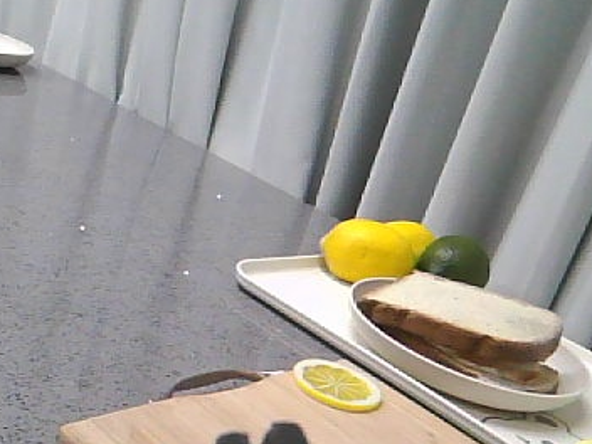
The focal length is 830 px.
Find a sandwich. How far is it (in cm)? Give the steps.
Location: (498, 338)
Edge pixels: (363, 297), (548, 354)
Apparent size = sqrt((548 - 363)^2 + (354 - 297)^2) = 194 px
True size: about 13.9 cm
Distance = focal length * true size / apparent size = 830 * 13.9 / 194 = 59.5 cm
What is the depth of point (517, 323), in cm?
62.3
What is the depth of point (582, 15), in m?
0.833
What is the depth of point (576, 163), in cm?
80.9
